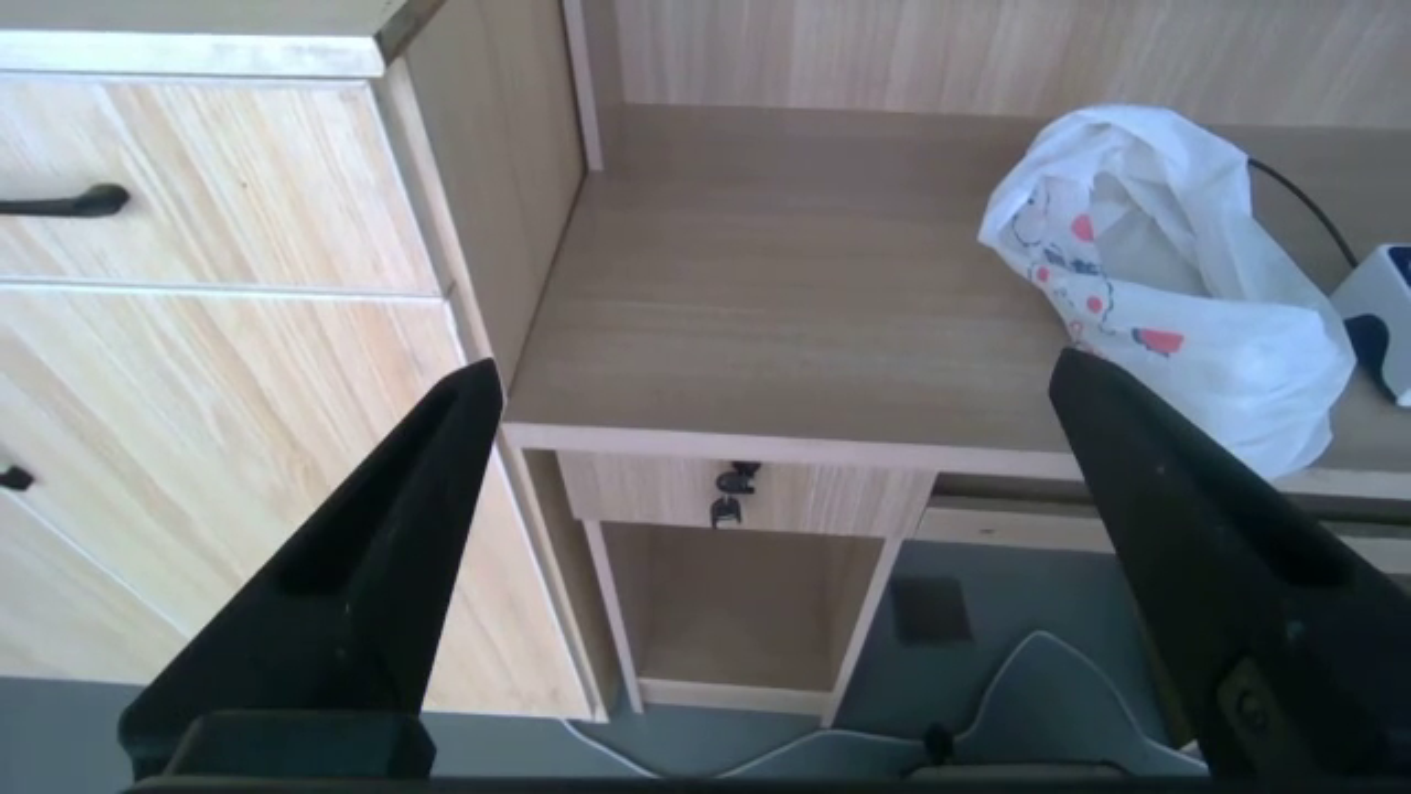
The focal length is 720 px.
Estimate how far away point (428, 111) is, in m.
0.358
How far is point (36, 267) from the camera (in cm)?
41.3
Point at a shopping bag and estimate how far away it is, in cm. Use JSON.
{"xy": [1167, 263], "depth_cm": 59.4}
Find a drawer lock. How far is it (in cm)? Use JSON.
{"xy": [728, 503], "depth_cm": 54.2}
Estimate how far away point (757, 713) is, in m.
1.020
